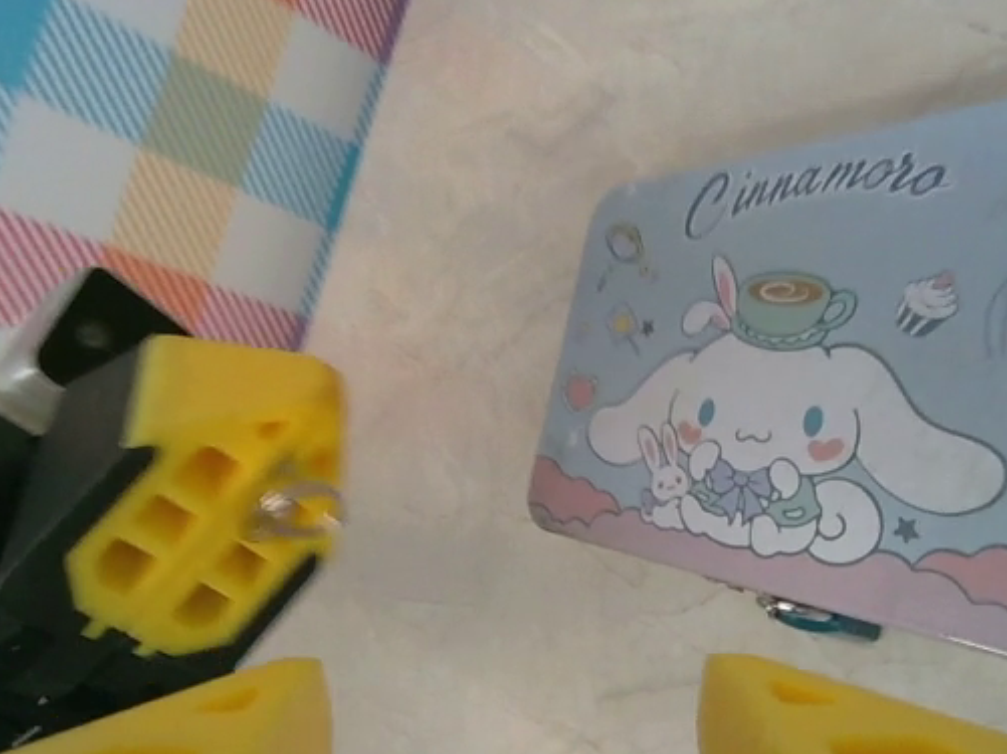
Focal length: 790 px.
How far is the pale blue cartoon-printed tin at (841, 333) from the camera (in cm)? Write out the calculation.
Physical span: about 12.8 cm
Edges: (834, 611), (846, 138)
Apparent span = sqrt((846 - 834)^2 + (611 - 138)^2) = 473 px
Depth = focal length * physical span / apparent span = 790 * 12.8 / 473 = 21.4 cm
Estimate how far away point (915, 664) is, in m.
0.240
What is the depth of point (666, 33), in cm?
41.4
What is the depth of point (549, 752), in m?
0.344
